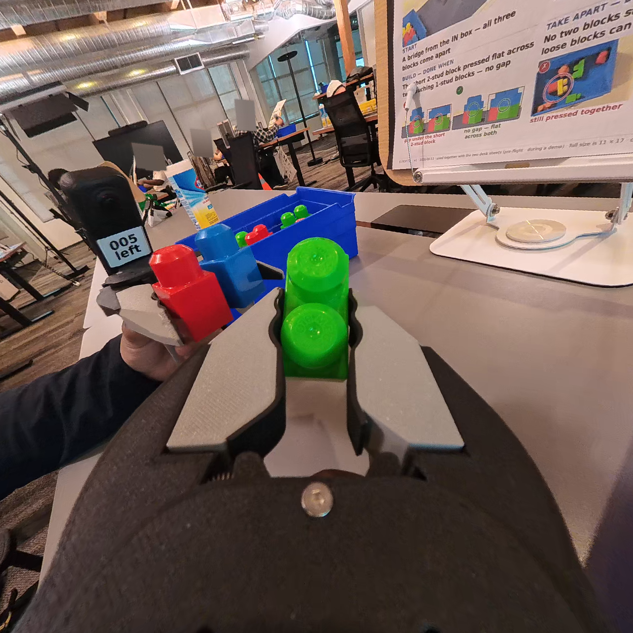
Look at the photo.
farther from camera (the green two-stud block seen at (316, 308) vs the blue bin seen at (328, 229)): blue bin
distance from camera to the spot at pixel (465, 244) (millimetres): 392
farther object (the spot at pixel (238, 153) | the spot at pixel (566, 108)): spot at pixel (238, 153)
estimated depth of the spot at pixel (59, 408) (millimetres): 277
larger camera distance the spot at pixel (367, 323) or the spot at pixel (585, 72): spot at pixel (585, 72)
the blue bin seen at (328, 229) → the green two-stud block seen at (316, 308) length (millimetres): 334
the spot at pixel (505, 174) distance to camera (millimetres): 249
measured distance the spot at pixel (367, 323) to the spot at pixel (59, 408) (millimetres): 348
